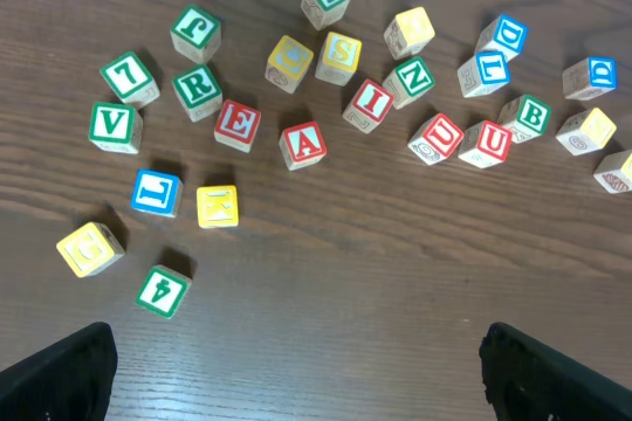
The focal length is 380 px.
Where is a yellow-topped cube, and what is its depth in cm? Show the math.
Location: (288, 63)
Endpoints: (275, 84), (300, 45)
Apparent size = √((300 - 275)² + (84 - 45)²) = 46 px
True size ≈ 3.9 cm
Distance = focal length × true size / apparent size = 380 × 3.9 / 46 = 32.2 cm
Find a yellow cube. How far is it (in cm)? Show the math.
Location: (218, 197)
Endpoints: (215, 186), (219, 227)
Apparent size = √((219 - 215)² + (227 - 186)²) = 41 px
True size ≈ 3.1 cm
Distance = focal length × true size / apparent size = 380 × 3.1 / 41 = 28.7 cm
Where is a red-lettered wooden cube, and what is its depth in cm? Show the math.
Location: (369, 107)
Endpoints: (356, 127), (382, 87)
Apparent size = √((382 - 356)² + (127 - 87)²) = 48 px
True size ≈ 4.0 cm
Distance = focal length × true size / apparent size = 380 × 4.0 / 48 = 31.7 cm
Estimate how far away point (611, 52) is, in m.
0.406
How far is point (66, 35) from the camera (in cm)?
31.6
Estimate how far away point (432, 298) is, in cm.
34.4
